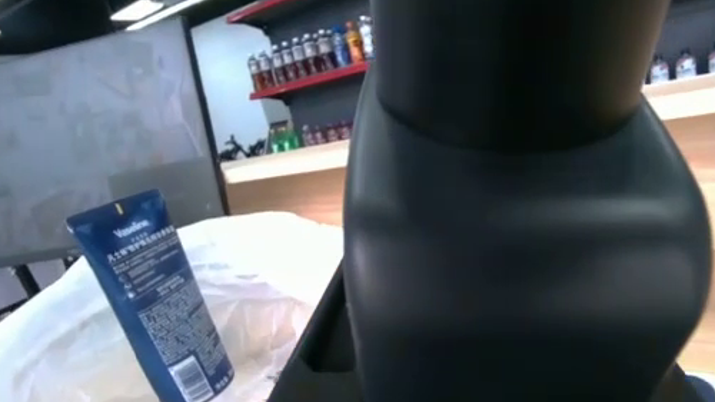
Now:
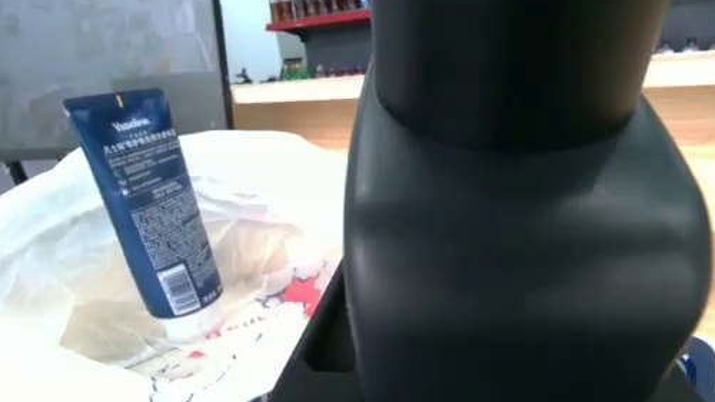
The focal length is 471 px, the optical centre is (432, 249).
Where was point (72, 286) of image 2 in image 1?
[85, 389]
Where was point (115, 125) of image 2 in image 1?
[116, 232]
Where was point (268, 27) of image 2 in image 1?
[251, 96]
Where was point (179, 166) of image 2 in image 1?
[180, 260]
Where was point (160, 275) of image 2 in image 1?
[172, 369]
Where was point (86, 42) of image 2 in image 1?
[81, 144]
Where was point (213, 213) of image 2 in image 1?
[217, 297]
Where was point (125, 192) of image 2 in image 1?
[130, 295]
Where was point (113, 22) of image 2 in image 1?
[105, 123]
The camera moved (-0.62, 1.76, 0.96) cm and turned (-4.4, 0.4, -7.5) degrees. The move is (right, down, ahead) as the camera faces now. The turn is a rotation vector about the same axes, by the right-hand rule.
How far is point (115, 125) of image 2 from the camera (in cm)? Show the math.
Same point in image 1: (116, 232)
Lens distortion: small
With the camera's turn undone = (116, 232) rotated by (4.4, -0.4, 7.5) degrees = (116, 154)
Shift in y = 154 - 125 = 29 px
Pixels from centre = 154 - 249 = -95 px
Depth = (focal length * move down - pixels from centre * move ahead) / shift = (471 * 1.76 - (-95) * 0.96) / 29 = (828.96 - (-91.2)) / 29 = 920.16 / 29 = 31.7 cm
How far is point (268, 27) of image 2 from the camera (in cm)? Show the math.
Same point in image 1: (251, 96)
Lens distortion: small
With the camera's turn undone = (251, 96) rotated by (4.4, -0.4, 7.5) degrees = (266, 31)
Shift in y = 31 - 27 = 4 px, too small to triangulate
Estimated depth: about 241.9 cm
